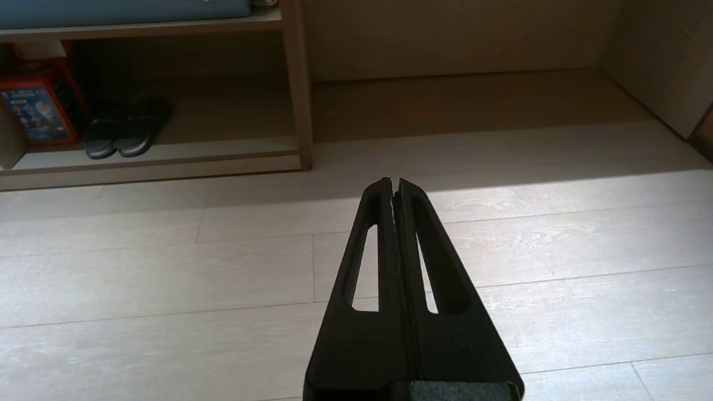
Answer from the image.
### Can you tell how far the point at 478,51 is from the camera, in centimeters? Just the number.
151.8

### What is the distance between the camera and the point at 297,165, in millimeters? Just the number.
1162

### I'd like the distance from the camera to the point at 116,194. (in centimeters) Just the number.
111.5

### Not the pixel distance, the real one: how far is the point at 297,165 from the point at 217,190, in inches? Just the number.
9.2

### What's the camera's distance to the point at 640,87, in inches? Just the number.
55.1

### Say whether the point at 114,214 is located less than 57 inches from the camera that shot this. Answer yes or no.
Yes

